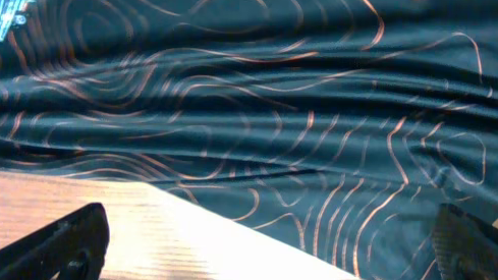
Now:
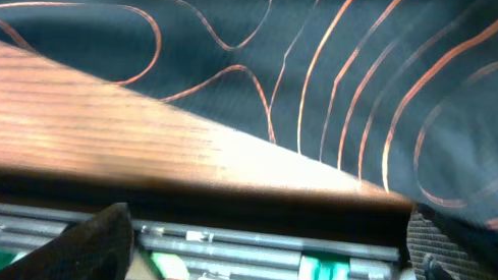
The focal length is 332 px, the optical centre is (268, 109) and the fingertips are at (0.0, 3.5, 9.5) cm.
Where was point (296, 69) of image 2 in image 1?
[315, 215]
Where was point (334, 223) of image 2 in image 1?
out of view
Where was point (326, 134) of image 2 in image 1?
[328, 246]
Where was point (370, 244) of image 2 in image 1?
out of view
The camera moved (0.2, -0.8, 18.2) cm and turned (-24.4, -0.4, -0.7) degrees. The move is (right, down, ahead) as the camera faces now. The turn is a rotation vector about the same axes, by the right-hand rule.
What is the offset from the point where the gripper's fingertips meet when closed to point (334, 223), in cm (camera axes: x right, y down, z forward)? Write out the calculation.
Match in image 1: out of view, so can't triangulate
Estimated depth ~ 16.0 cm
Right of the camera = (x - centre x) * depth / focal length = (334 - 268) * 16.0 / 332 = 3.2 cm
Down from the camera = (y - centre y) * depth / focal length = (223 - 109) * 16.0 / 332 = 5.5 cm
Offset = (right, down, depth) - fingertips = (3.2, 5.5, 16.0) - (0.0, 3.5, 9.5) = (3.2, 2.0, 6.5) cm
Between the fingers? no
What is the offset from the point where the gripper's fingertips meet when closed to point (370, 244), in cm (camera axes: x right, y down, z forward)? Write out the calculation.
Match in image 1: out of view, so can't triangulate
Estimated depth ~ 14.8 cm
Right of the camera = (x - centre x) * depth / focal length = (370 - 268) * 14.8 / 332 = 4.5 cm
Down from the camera = (y - centre y) * depth / focal length = (244 - 109) * 14.8 / 332 = 6.0 cm
Offset = (right, down, depth) - fingertips = (4.5, 6.0, 14.8) - (0.0, 3.5, 9.5) = (4.5, 2.5, 5.3) cm
Between the fingers? no
